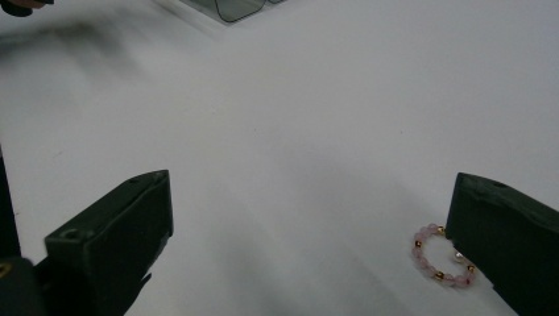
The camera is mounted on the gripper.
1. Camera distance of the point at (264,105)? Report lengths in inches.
8.1 inches.
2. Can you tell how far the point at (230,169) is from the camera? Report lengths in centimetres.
17.3 centimetres.
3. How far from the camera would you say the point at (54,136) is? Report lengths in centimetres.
21.2 centimetres.
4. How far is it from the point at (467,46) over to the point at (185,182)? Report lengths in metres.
0.233 metres.
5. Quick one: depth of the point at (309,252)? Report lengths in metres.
0.135 metres.
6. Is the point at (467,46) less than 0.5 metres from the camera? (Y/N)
Y.
